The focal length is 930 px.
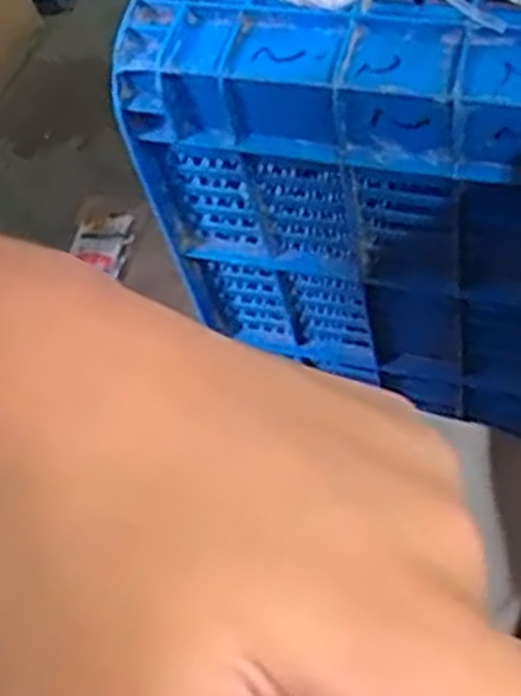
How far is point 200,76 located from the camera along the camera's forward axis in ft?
1.493

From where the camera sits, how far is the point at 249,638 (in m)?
0.143

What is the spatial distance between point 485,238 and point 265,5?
17.1 centimetres

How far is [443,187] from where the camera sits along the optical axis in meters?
0.458

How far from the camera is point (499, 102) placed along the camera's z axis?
408 mm

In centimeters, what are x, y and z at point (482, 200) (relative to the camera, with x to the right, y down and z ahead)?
(11.3, -7.5, 46.2)

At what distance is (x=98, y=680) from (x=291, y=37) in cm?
37.5

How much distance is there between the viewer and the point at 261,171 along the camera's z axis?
0.506 m

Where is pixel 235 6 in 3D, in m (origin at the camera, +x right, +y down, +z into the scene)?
(-0.014, -0.177, 0.466)

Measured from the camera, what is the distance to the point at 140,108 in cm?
48.0

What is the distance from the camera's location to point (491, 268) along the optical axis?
1.695ft

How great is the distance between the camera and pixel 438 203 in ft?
1.572

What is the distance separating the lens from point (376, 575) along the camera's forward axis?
0.511 feet

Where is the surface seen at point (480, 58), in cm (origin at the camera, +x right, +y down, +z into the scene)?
(10.5, -13.8, 42.3)
